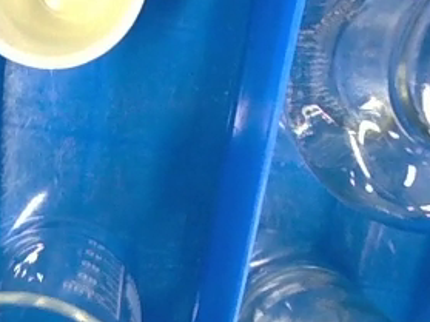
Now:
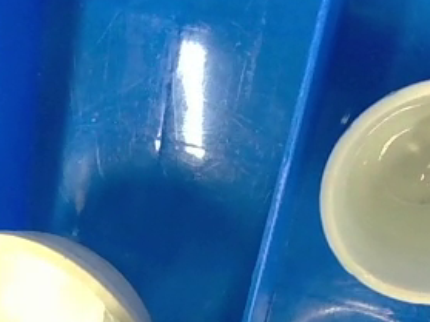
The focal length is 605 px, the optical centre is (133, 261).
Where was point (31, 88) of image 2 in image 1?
out of view
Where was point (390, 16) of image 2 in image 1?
out of view
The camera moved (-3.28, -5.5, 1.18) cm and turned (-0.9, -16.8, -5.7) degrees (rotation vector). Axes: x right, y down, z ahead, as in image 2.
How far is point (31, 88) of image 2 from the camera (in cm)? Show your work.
Match in image 1: out of view, so can't triangulate
Depth by eye ≈ 17.6 cm
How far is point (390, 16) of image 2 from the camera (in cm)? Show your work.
Match in image 1: out of view, so can't triangulate
Depth by eye ≈ 14.4 cm
